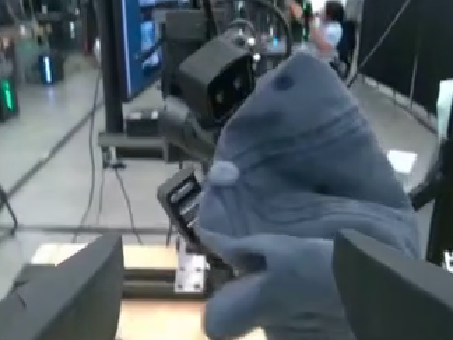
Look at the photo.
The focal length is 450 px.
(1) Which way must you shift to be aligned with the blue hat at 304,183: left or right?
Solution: Right
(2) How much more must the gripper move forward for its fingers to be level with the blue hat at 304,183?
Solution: 8 centimeters
